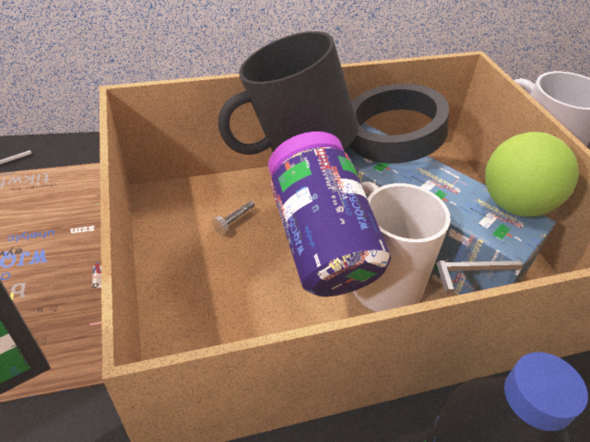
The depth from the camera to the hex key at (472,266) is 39.2 cm.
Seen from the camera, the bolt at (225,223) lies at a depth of 49.4 cm.
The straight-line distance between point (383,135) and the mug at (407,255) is 12.4 cm.
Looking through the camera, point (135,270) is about 46.7 cm away.
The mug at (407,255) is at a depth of 39.1 cm.
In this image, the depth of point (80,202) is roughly 53.2 cm.
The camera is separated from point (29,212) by 51.8 cm.
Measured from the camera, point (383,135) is 45.9 cm away.
